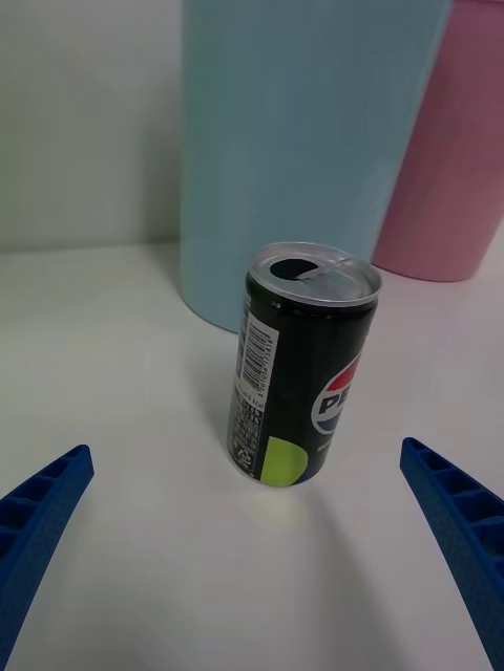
Is the pink bin located at (448, 194) or the light blue bin located at (275, 120) the nearer one? Answer: The light blue bin.
Determine the physical width of the can. Answer: 1.9 inches.
What depth does the camera see the can at? Answer: 5.8 inches.
